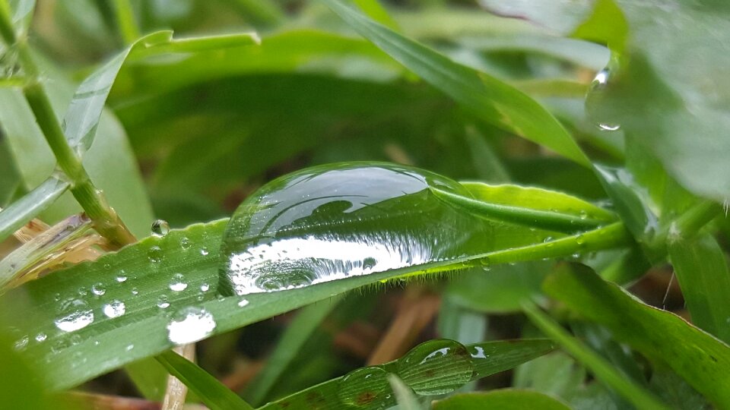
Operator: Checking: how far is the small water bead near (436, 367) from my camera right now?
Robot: 1.7 inches or so.
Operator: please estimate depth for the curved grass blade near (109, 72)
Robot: Looks like 1.9 inches.
